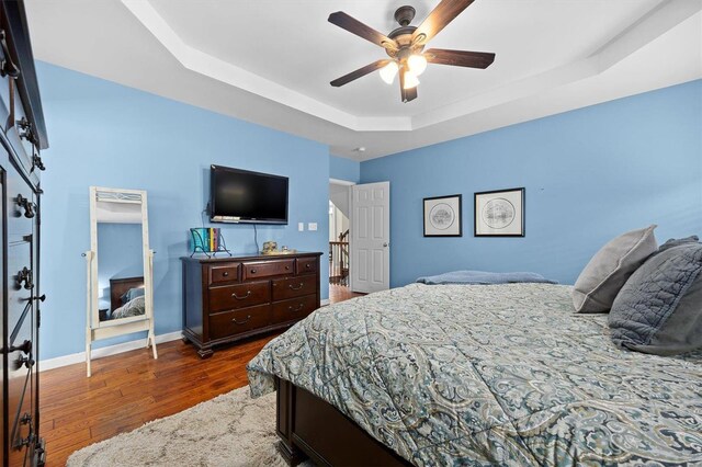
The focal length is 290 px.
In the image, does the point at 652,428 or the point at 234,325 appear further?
the point at 234,325

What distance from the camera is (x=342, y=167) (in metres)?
5.41

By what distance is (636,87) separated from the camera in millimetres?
2867

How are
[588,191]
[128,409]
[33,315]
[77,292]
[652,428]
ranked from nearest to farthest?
[652,428]
[33,315]
[128,409]
[77,292]
[588,191]

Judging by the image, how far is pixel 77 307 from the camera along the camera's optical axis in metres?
2.51

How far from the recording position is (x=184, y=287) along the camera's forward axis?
304cm

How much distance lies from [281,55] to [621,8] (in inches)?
104

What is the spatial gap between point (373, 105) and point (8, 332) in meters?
3.64

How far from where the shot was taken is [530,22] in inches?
88.7

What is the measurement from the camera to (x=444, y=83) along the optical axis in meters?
3.15

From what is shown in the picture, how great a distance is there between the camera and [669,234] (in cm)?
288

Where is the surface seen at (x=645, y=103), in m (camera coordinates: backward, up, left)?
(-2.97, 1.32, -3.00)

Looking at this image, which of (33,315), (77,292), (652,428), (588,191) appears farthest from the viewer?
(588,191)

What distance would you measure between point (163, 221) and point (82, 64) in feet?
4.73

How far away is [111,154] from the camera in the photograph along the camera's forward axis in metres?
2.68

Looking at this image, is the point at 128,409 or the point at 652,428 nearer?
the point at 652,428

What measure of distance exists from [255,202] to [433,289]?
97.5 inches

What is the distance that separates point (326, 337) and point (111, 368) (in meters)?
2.27

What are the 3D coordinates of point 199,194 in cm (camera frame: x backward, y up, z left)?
(-322, 43, 167)

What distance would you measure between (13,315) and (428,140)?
4528 mm

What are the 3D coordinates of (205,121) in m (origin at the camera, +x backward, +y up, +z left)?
(-3.29, 1.27, 1.64)

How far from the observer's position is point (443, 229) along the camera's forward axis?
4508mm

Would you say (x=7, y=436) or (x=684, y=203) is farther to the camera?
(x=684, y=203)
